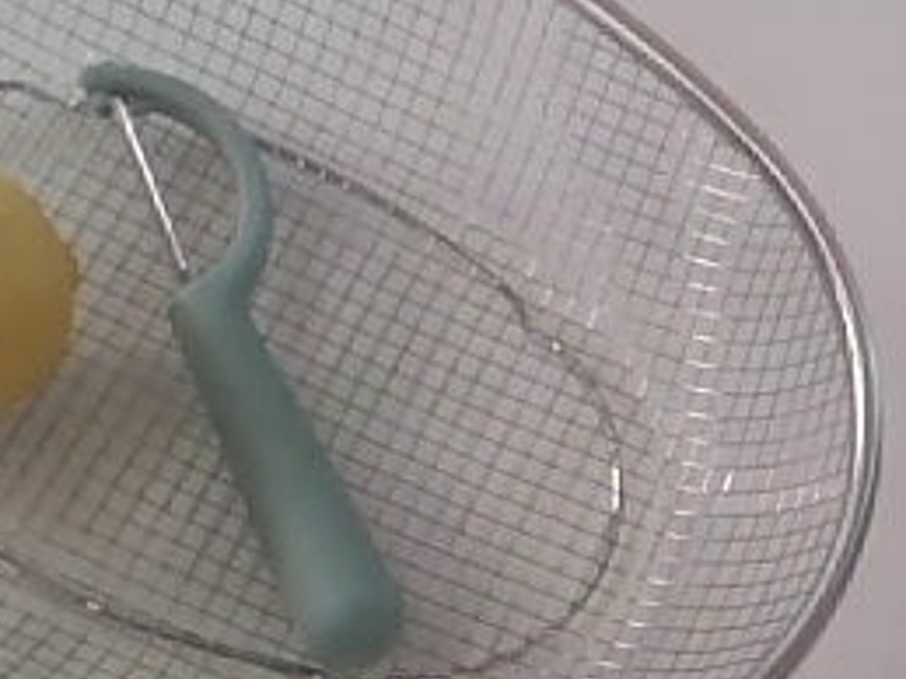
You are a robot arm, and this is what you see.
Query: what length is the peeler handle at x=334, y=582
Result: about 4.0 inches
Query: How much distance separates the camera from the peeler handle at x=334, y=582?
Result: about 14.9 inches
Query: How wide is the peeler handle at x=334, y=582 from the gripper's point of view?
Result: about 0.8 inches
